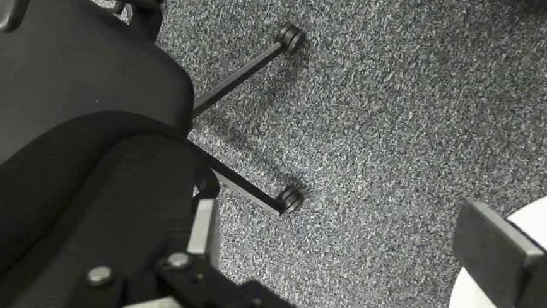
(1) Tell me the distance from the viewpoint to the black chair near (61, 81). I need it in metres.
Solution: approximately 0.651 m
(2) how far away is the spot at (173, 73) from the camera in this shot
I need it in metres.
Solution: approximately 0.644 m
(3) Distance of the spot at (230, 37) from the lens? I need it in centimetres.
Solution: approximately 105.9 cm
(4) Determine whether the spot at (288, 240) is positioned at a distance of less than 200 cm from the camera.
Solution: yes
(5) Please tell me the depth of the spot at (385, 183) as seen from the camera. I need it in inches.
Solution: approximately 40.9 in
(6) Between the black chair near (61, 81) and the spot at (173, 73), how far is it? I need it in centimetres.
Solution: approximately 17.7 cm
